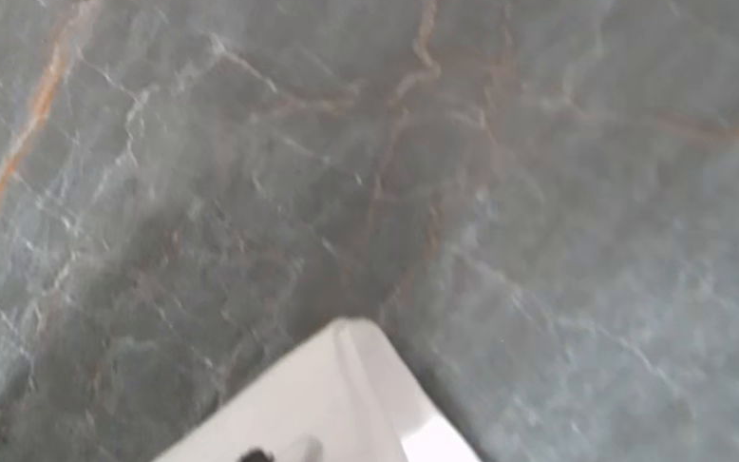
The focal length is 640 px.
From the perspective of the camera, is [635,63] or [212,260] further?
[212,260]

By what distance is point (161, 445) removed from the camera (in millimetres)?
167

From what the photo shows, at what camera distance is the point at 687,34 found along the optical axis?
5.40 inches

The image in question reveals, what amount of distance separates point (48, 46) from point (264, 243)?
0.274 feet

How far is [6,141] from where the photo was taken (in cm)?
17.3

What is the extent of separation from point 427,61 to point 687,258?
0.215ft

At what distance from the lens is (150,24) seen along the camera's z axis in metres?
0.161

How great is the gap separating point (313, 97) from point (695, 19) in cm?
8.2

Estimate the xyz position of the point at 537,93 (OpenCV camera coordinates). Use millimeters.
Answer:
(36, -29, 144)

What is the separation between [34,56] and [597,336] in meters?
0.160

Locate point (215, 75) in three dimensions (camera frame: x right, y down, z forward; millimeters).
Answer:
(-41, -38, 158)

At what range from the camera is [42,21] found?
0.552 feet

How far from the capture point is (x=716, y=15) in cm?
13.6

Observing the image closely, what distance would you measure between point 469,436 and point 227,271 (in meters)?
0.067

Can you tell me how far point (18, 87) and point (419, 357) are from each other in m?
0.131

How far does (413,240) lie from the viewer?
15.1cm

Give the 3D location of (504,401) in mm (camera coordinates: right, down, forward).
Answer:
(28, 34, 149)

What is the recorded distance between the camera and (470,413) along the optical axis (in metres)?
0.150

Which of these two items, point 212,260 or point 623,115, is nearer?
point 623,115

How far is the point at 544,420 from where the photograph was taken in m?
0.147
